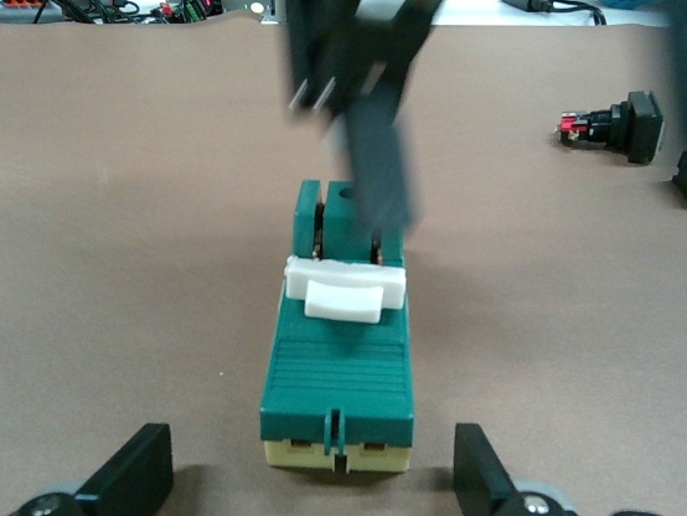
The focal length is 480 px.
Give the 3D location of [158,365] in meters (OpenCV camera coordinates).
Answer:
(-0.071, 0.041, 0.181)

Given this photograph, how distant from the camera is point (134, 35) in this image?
0.596m

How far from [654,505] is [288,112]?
0.346 meters

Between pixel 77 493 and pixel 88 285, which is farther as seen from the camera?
pixel 88 285

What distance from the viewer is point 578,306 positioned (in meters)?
0.209

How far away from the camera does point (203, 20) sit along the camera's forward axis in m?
0.665

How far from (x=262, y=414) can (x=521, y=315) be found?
0.123m

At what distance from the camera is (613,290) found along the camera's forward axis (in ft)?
0.715

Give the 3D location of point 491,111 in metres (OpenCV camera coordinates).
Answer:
(0.123, -0.122, 0.401)

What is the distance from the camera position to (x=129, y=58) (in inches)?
20.32

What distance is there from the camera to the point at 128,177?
0.987 feet

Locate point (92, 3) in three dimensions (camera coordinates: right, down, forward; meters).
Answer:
(-0.360, -0.365, 0.693)

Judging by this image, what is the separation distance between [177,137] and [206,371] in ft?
0.748

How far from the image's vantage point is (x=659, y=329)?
19.9 cm

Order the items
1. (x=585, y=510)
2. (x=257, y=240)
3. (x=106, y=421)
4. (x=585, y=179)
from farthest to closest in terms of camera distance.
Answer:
(x=585, y=179) → (x=257, y=240) → (x=106, y=421) → (x=585, y=510)

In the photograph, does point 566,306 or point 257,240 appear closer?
point 566,306

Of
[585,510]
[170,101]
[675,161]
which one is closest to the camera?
[585,510]

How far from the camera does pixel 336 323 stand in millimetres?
158

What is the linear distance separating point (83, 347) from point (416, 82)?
1.248 feet

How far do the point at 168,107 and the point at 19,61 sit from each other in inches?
9.23

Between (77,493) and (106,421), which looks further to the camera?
(106,421)

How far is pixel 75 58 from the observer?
20.27 inches

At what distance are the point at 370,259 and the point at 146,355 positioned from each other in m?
0.094
